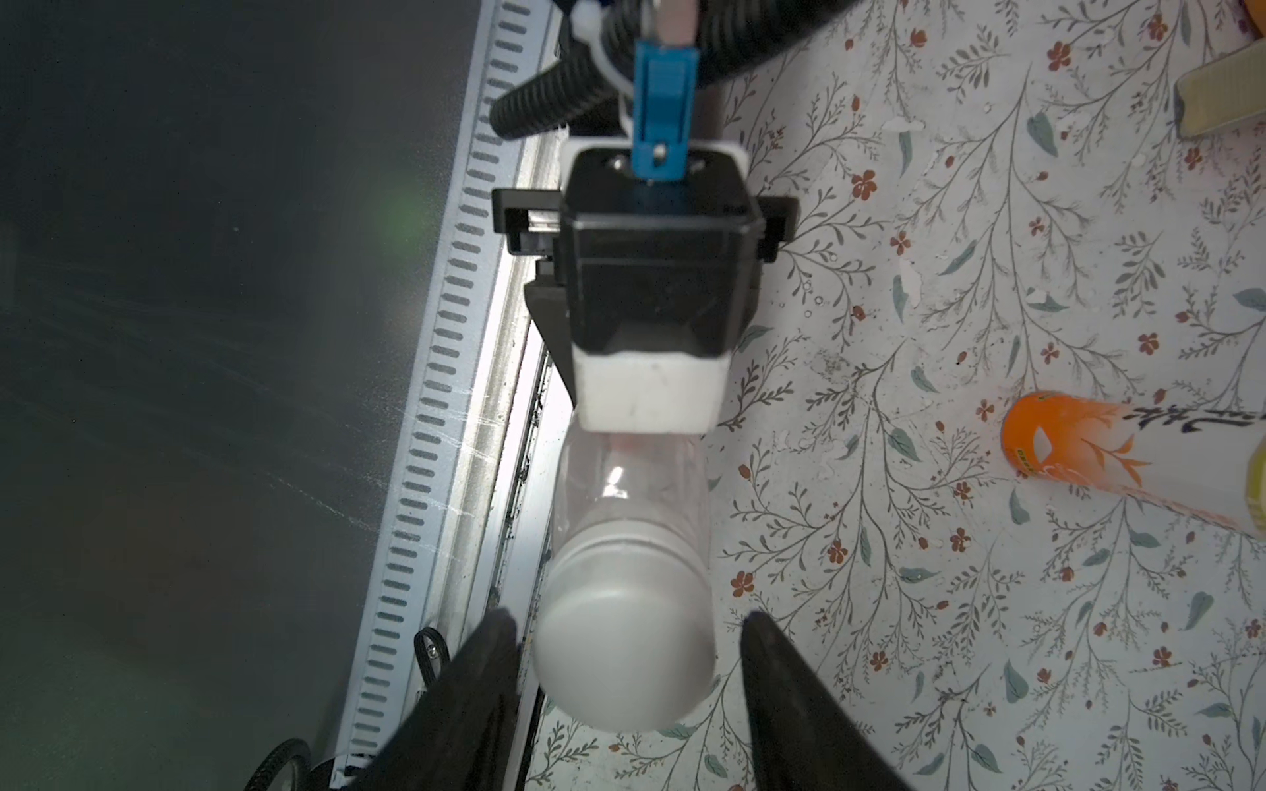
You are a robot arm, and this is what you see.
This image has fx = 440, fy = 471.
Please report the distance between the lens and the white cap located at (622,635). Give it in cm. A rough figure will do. 9 cm
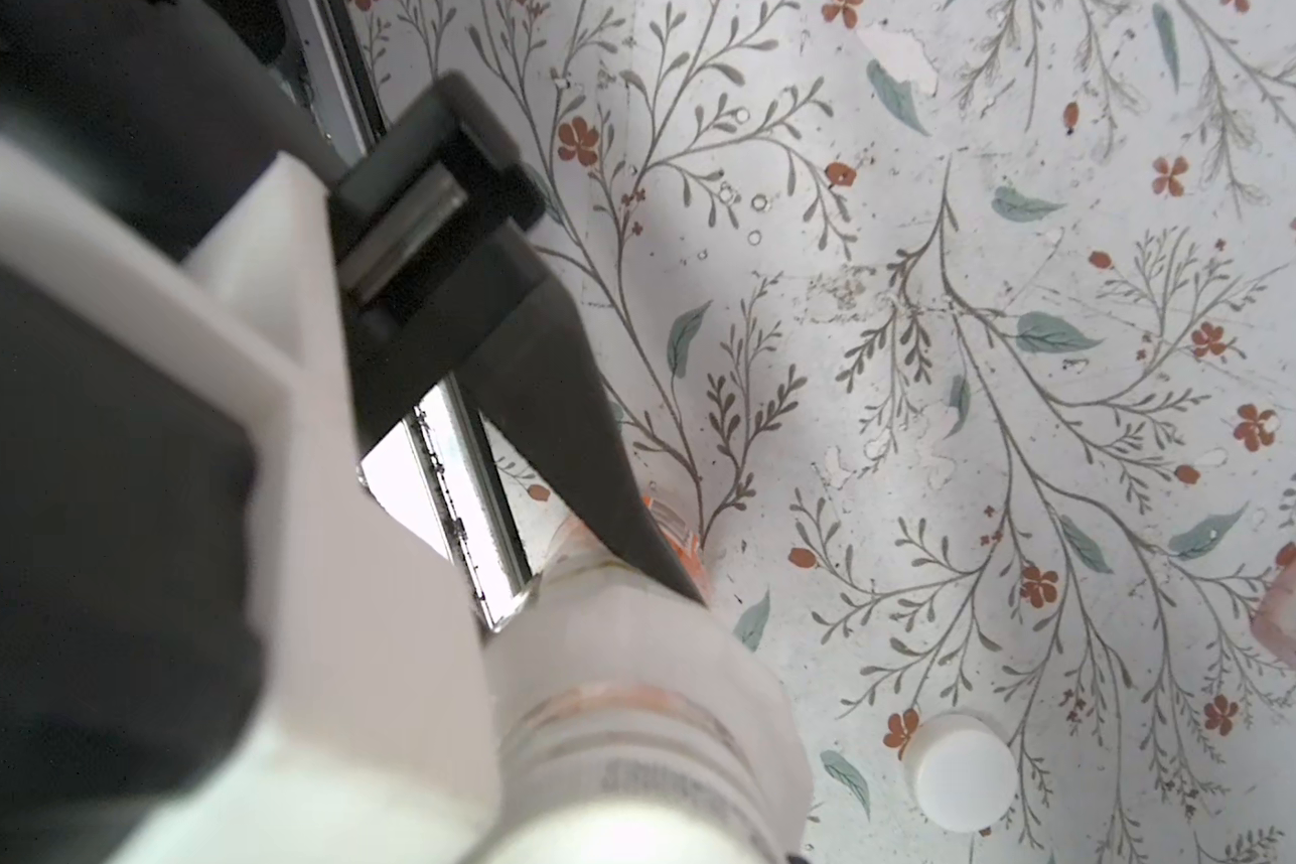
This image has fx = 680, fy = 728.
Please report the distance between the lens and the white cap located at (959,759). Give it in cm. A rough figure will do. 26 cm
